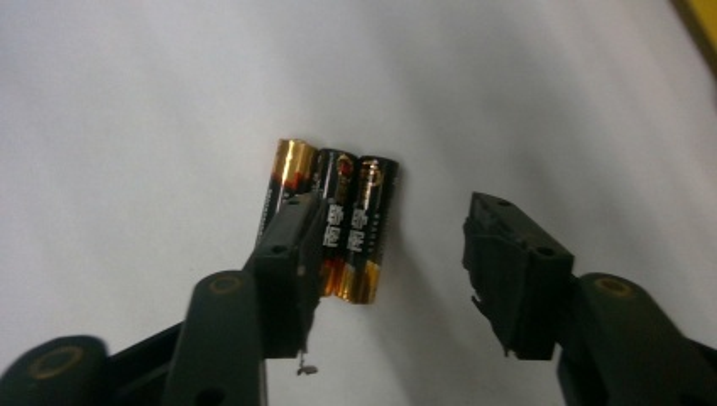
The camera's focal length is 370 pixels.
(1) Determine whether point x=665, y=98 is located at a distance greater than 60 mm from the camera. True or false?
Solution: True
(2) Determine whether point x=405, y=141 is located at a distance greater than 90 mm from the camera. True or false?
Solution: True
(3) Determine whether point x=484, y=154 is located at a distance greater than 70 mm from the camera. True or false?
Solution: True
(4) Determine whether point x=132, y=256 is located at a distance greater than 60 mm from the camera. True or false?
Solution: True
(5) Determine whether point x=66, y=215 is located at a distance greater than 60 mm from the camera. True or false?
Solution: True
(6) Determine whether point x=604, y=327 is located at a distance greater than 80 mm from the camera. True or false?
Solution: False
